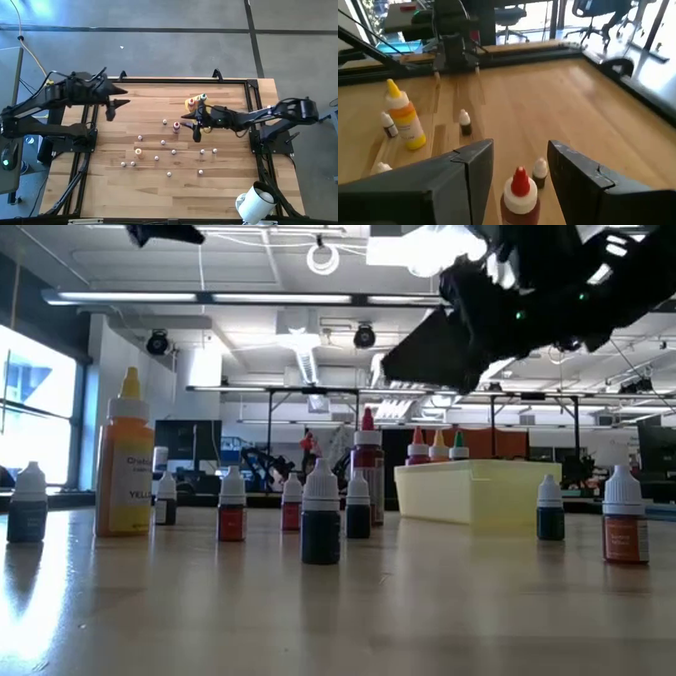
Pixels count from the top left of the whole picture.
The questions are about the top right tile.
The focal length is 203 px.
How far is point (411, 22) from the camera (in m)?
0.751
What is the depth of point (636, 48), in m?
2.839
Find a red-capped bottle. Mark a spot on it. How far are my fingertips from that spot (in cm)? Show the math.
Where the fingertips would meet: at (523, 147), depth ≈ 10.9 cm
Red-capped bottle: at (519, 191), depth ≈ 15.3 cm
Forward = object depth − fingertip depth = 15.3 − 10.9 = 4.4 cm
Right of the fingertips ≈ 0.1 cm
Down from the fingertips ≈ 4.1 cm
Total distance = √(forward² + right² + down²) = √(4.4² + 0.1² + 4.1²) = 6.0 cm
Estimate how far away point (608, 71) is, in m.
0.504
